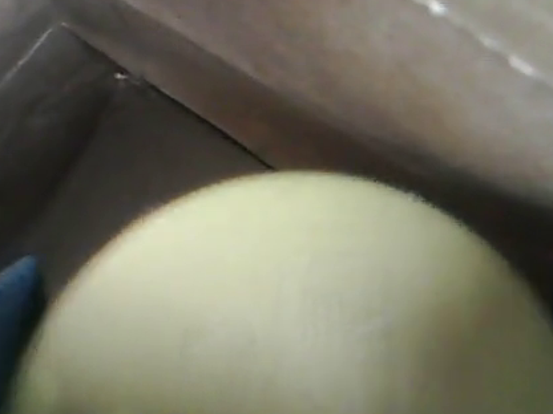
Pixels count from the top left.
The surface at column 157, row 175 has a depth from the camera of 0.271 m.
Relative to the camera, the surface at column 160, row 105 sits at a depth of 0.273 m.
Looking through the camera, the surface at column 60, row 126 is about 0.248 m away.
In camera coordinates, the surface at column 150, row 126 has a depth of 0.272 m.
